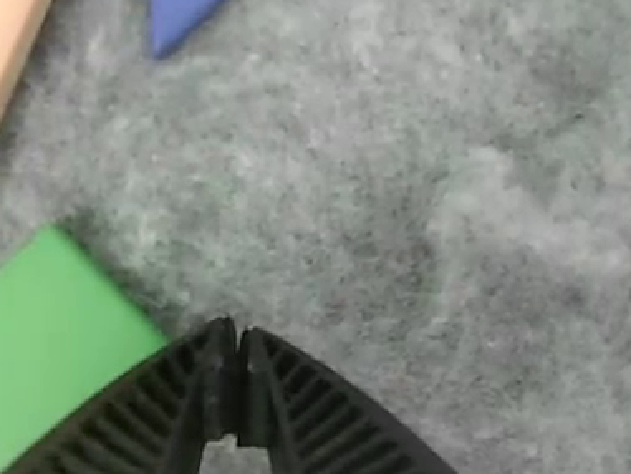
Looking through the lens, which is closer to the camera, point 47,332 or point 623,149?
point 47,332

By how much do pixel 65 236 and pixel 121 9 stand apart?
0.04m

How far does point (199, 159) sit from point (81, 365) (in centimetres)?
3.9

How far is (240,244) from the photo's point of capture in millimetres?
130

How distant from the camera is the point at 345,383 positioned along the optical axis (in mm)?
109

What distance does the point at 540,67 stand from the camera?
13.8cm

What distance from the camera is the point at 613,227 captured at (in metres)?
0.14

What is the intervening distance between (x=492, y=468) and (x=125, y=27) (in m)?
0.10

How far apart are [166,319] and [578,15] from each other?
0.300 ft

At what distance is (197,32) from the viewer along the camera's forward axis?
0.13 metres

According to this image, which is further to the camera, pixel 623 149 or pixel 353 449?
pixel 623 149

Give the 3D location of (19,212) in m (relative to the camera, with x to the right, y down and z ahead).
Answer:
(-0.050, -0.004, 0.123)

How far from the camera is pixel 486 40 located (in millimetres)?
136

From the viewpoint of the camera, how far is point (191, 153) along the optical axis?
0.13 metres

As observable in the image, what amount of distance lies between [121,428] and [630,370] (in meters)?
0.10

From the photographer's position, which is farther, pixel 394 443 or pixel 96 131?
pixel 96 131

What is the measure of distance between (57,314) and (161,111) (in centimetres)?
3.8

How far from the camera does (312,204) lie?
132 mm

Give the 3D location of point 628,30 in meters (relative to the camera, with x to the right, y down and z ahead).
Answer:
(0.057, -0.037, 0.140)

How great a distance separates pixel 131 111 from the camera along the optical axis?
12.5 centimetres

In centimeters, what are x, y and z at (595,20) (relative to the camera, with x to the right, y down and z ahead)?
(5.0, -3.9, 13.9)
